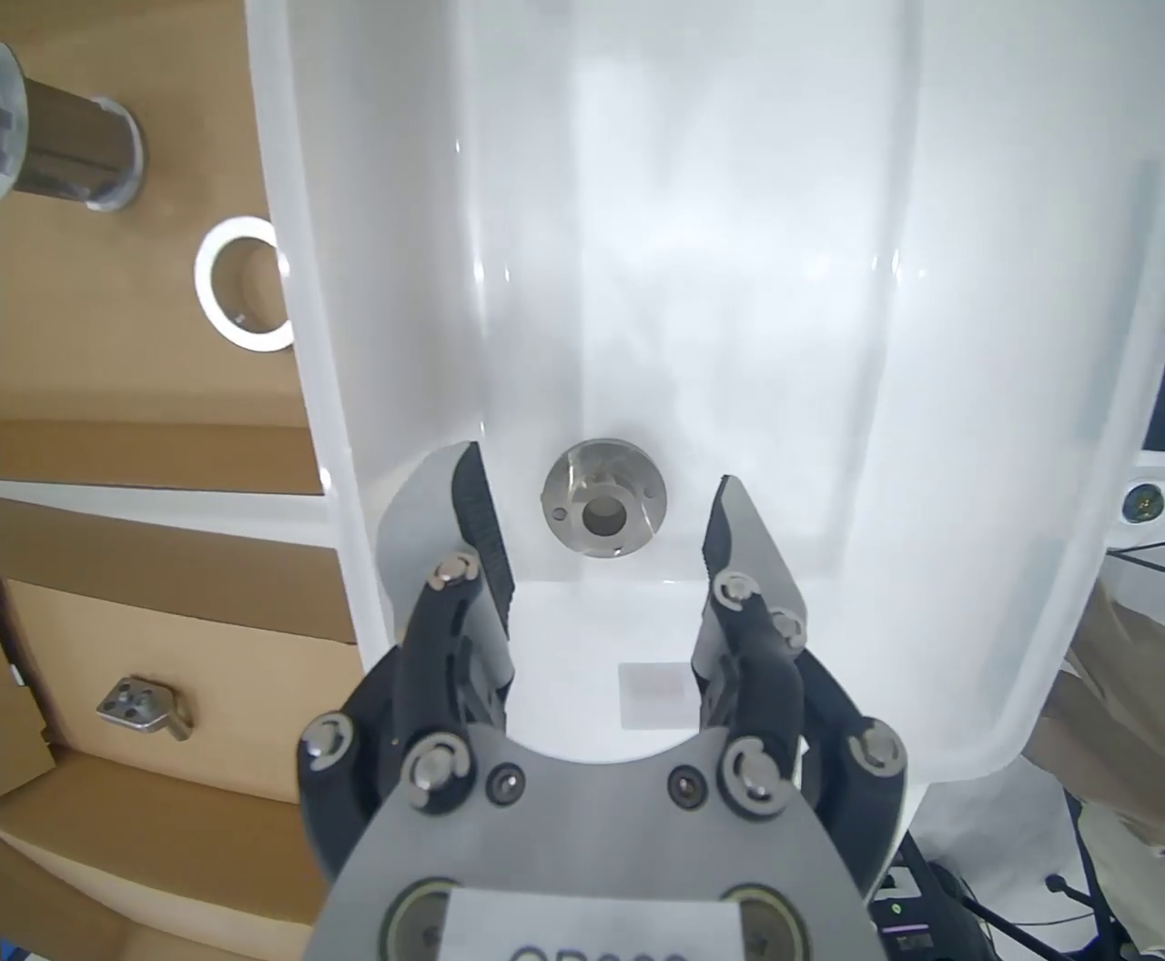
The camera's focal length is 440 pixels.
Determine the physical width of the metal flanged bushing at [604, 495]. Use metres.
0.053 m

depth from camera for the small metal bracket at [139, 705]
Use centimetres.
22.9 cm

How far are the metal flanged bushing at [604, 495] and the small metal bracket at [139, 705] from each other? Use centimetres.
29.2 cm

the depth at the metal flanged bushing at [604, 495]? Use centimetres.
18.4 cm

